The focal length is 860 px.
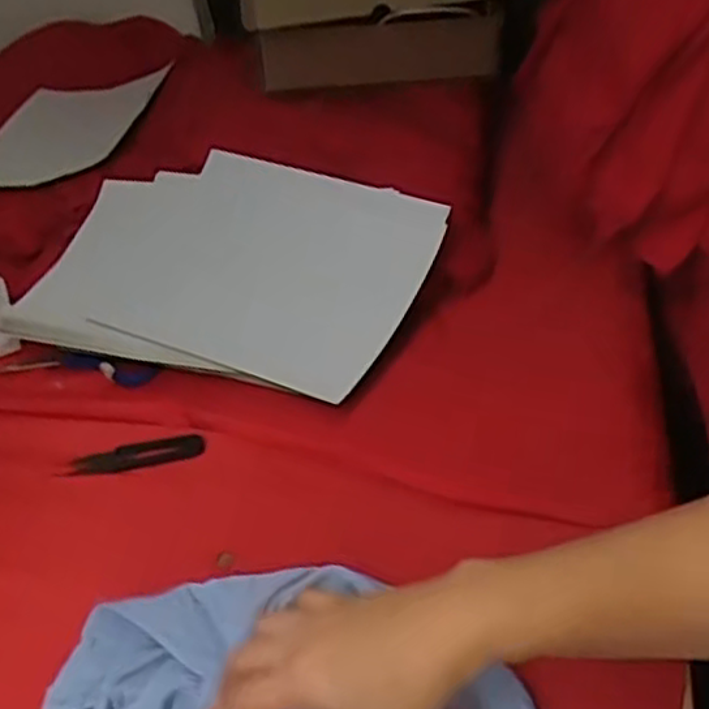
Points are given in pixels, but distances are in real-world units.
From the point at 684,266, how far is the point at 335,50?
0.485 m

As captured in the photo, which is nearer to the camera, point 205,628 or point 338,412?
point 205,628

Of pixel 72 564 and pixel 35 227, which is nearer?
pixel 72 564

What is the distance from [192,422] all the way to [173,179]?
0.999 ft

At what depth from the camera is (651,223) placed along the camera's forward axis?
2.223ft

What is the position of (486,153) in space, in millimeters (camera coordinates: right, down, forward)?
(138, -211, 894)

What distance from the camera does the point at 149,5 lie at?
1.210 meters

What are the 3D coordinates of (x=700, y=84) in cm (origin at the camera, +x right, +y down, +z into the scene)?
(25.9, -20.3, 63.9)

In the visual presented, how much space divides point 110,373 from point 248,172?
24.1 centimetres

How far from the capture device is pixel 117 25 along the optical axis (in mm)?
1234

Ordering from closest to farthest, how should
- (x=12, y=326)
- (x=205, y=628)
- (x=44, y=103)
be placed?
(x=205, y=628)
(x=12, y=326)
(x=44, y=103)

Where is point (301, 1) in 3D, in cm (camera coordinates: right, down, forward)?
(-6.0, -40.1, 96.3)

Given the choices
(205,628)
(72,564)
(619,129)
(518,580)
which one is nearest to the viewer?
(518,580)

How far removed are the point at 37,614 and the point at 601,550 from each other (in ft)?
1.186

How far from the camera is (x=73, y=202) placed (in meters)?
0.870

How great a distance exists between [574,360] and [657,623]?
1.129ft

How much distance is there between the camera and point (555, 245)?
0.754 meters

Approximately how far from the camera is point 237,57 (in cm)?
103.3

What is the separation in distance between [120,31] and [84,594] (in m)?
0.931

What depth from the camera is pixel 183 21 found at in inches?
48.26

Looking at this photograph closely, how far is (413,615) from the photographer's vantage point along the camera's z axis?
1.323ft

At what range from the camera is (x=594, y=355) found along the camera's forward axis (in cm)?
71.9

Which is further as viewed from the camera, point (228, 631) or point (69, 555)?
point (69, 555)
